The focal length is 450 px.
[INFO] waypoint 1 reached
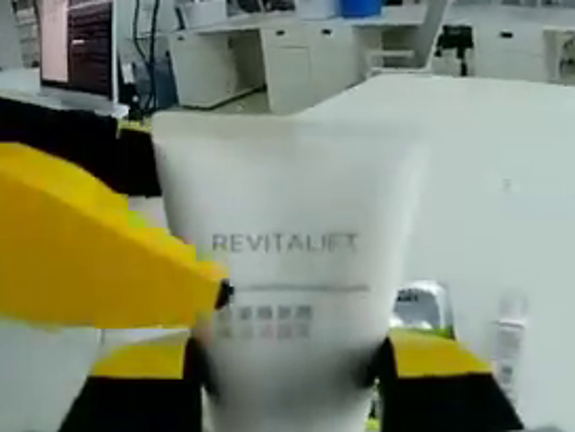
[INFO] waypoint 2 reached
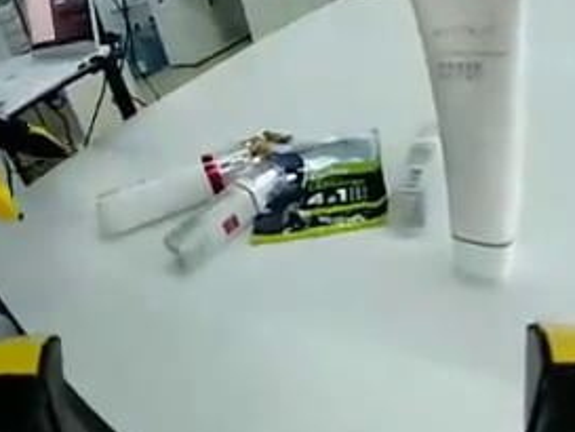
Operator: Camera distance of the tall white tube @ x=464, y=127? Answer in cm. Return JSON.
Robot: {"result_cm": 21.2}
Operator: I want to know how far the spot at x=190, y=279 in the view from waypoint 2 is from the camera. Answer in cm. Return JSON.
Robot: {"result_cm": 35.2}
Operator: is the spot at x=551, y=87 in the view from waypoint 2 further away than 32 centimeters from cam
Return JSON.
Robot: {"result": true}
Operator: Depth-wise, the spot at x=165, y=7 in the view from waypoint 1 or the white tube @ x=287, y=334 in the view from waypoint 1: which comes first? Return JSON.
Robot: {"result": "white tube @ x=287, y=334 in the view from waypoint 1"}
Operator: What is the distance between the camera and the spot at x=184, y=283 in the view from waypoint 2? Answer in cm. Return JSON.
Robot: {"result_cm": 34.9}
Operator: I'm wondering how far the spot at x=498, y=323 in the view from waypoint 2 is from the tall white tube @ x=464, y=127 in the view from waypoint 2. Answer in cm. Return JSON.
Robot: {"result_cm": 11.9}
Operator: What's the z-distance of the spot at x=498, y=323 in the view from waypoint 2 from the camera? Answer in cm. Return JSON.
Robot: {"result_cm": 23.8}
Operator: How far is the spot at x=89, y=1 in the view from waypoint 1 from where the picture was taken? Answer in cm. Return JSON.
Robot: {"result_cm": 57.5}
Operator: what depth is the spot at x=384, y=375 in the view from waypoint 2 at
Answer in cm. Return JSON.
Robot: {"result_cm": 23.6}
